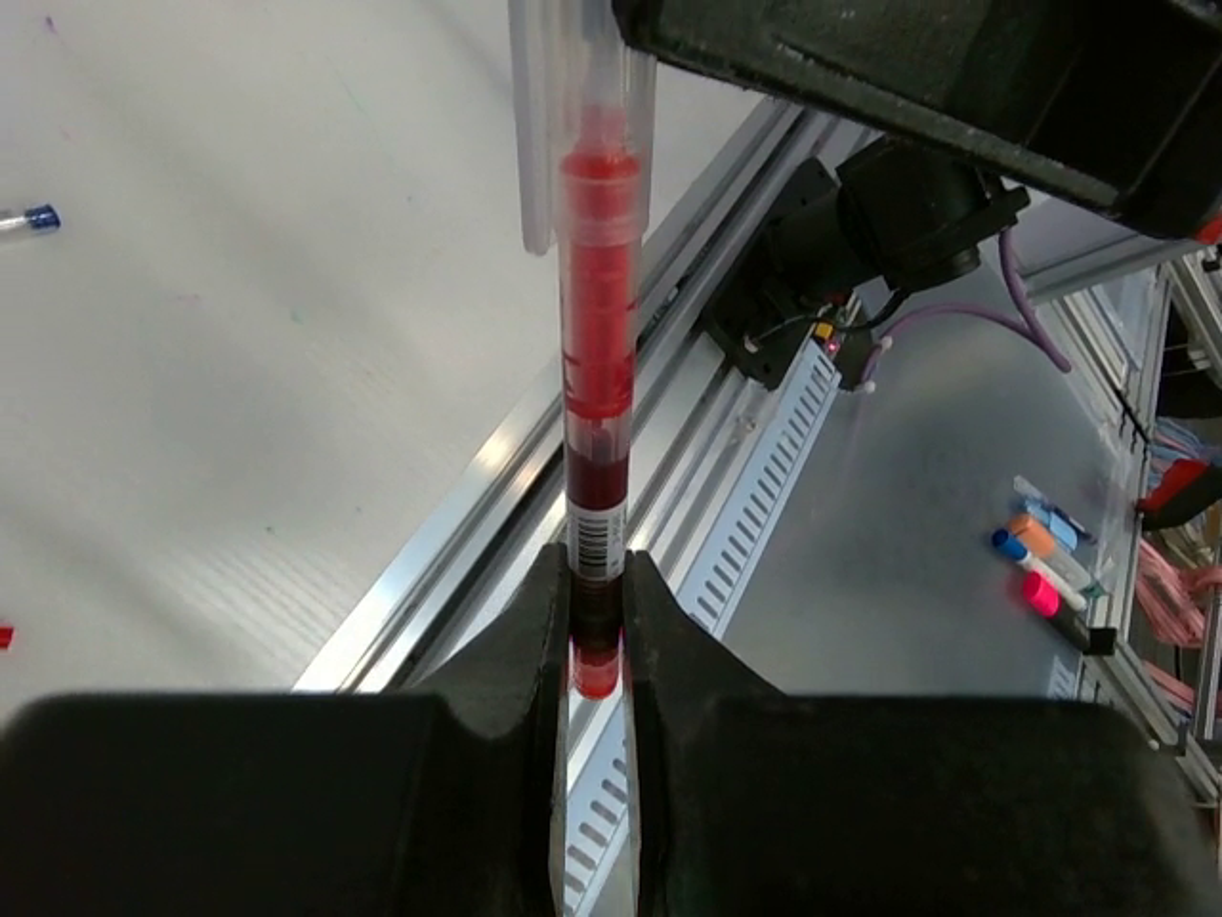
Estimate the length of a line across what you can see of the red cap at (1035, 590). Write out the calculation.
Actual size ≈ 4.2 cm
Edge pixels: (1023, 578), (1057, 612)
Size in pixels = √((1057 − 1023)² + (612 − 578)²) = 48 px
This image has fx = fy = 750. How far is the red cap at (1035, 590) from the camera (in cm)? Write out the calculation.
Depth = focal length × actual size ÷ size in pixels = 750 × 4.2 ÷ 48 = 65.6 cm
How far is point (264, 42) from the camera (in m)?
0.33
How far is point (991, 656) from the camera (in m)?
0.58
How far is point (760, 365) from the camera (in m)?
0.47
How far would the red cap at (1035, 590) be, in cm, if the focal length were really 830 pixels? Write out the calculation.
Depth = focal length × actual size ÷ size in pixels = 830 × 4.2 ÷ 48 = 72.6 cm
